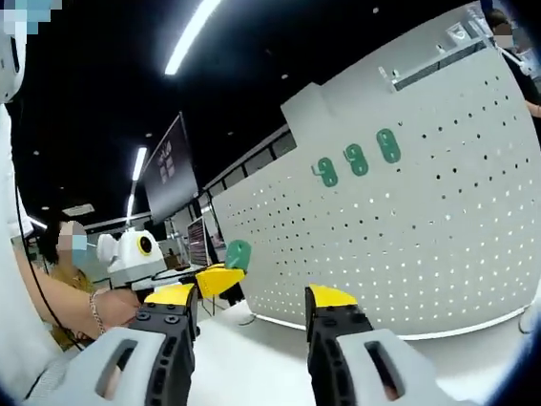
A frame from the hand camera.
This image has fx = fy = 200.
Quick one: is the hook assembly under 5 cm wide?
(a) Yes
(b) No
(a) Yes
I want to know how far the mounting plate at (406, 235) is from the hook assembly at (237, 253).
(a) 211.2 cm
(b) 47.1 cm
(c) 22.3 cm
(d) 99.7 cm
(c) 22.3 cm
